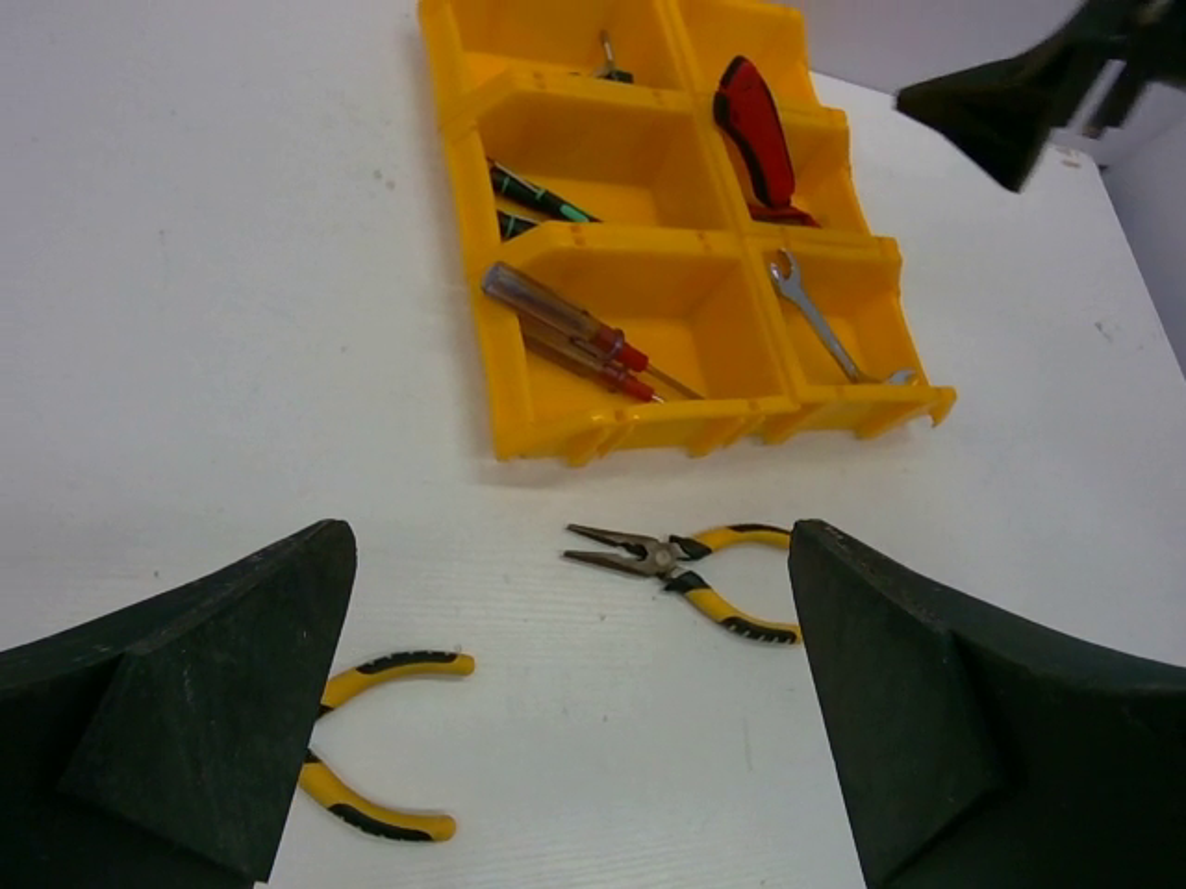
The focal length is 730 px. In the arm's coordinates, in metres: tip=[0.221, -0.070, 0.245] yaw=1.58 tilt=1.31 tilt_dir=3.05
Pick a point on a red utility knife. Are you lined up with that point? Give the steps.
Red utility knife: at (744, 102)
Spot straight below the gripper: (427, 671)
Offset right in the image ≈ 0.166 m
Offset up in the image ≈ 0.359 m
Image right, in the arm's axes = (cos(yaw), sin(yaw)) = (cos(1.58), sin(1.58)) = (-0.009, 1.000)
Image up, in the arm's axes = (-sin(yaw), cos(yaw)) = (-1.000, -0.009)
Move = offset right * image right + offset up * image up = 0.166 * (-0.009, 1.000) + 0.359 * (-1.000, -0.009) = (-0.360, 0.163) m
Target = tip + move = (0.221, -0.070) + (-0.360, 0.163) = (-0.139, 0.093) m
Distance to move = sqrt((-0.360)^2 + 0.163^2) = 0.395 m
Lined up (within 0.02 m)? 0.395 >= 0.02, so no
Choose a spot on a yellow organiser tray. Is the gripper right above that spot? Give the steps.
Yellow organiser tray: at (673, 269)
Spot straight below the gripper: (427, 671)
Offset right in the image ≈ 0.128 m
Offset up in the image ≈ 0.247 m
Image right, in the arm's axes = (cos(yaw), sin(yaw)) = (cos(1.58), sin(1.58)) = (-0.009, 1.000)
Image up, in the arm's axes = (-sin(yaw), cos(yaw)) = (-1.000, -0.009)
Move = offset right * image right + offset up * image up = 0.128 * (-0.009, 1.000) + 0.247 * (-1.000, -0.009) = (-0.248, 0.126) m
Target = tip + move = (0.221, -0.070) + (-0.248, 0.126) = (-0.027, 0.056) m
Distance to move = sqrt((-0.248)^2 + 0.126^2) = 0.278 m
Lined up (within 0.02 m)? 0.278 >= 0.02, so no
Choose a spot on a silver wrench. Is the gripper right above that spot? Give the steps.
Silver wrench: at (788, 282)
Spot straight below the gripper: (427, 671)
Offset right in the image ≈ 0.202 m
Offset up in the image ≈ 0.242 m
Image right, in the arm's axes = (cos(yaw), sin(yaw)) = (cos(1.58), sin(1.58)) = (-0.009, 1.000)
Image up, in the arm's axes = (-sin(yaw), cos(yaw)) = (-1.000, -0.009)
Move = offset right * image right + offset up * image up = 0.202 * (-0.009, 1.000) + 0.242 * (-1.000, -0.009) = (-0.244, 0.200) m
Target = tip + move = (0.221, -0.070) + (-0.244, 0.200) = (-0.023, 0.130) m
Distance to move = sqrt((-0.244)^2 + 0.200^2) = 0.315 m
Lined up (within 0.02 m)? 0.315 >= 0.02, so no
